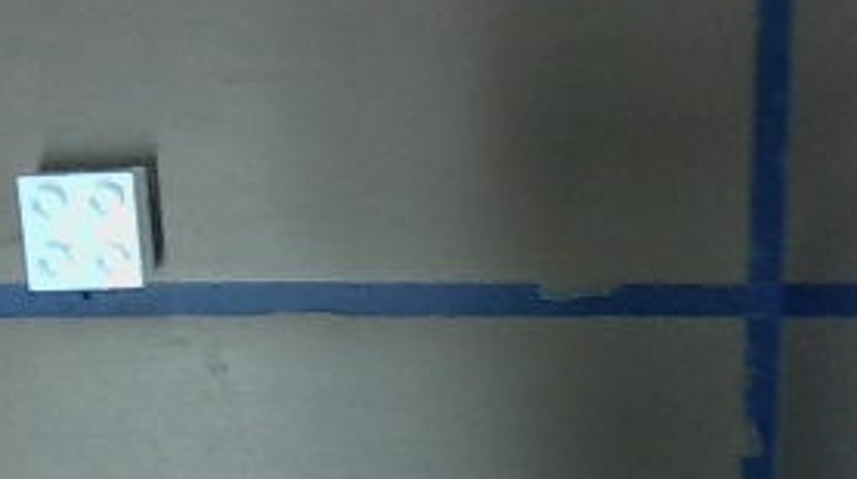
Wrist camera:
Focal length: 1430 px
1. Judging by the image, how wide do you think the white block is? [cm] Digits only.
3.5
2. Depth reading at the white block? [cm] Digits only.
39.5
